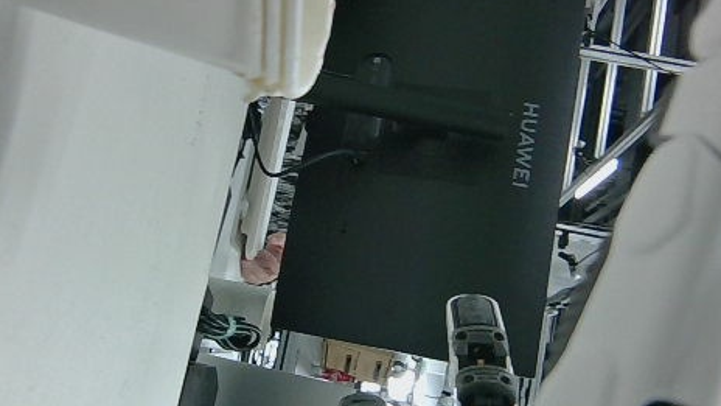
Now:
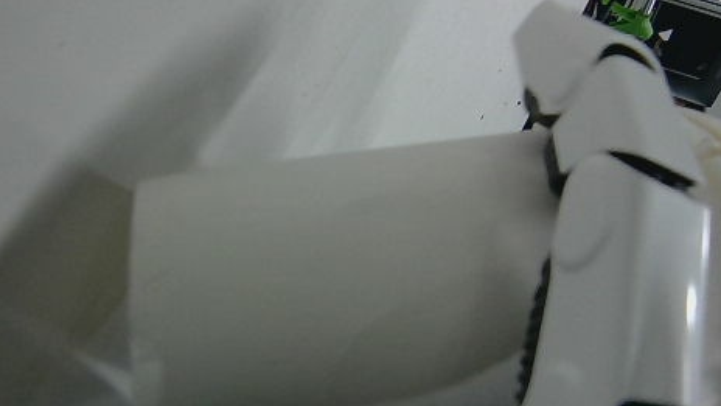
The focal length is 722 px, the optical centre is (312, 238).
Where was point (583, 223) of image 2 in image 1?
out of view
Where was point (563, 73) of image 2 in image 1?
out of view
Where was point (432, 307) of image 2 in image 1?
out of view
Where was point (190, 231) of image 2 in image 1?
out of view
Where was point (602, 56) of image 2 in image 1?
out of view
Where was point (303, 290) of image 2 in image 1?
out of view
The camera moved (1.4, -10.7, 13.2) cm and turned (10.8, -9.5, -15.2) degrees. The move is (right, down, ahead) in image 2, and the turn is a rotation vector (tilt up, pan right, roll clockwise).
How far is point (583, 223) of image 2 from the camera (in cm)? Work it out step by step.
Same point in image 1: out of view, so can't triangulate
Estimated depth ≈ 9.5 cm
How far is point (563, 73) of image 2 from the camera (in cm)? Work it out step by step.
Same point in image 1: out of view, so can't triangulate
Estimated depth ≈ 11.5 cm
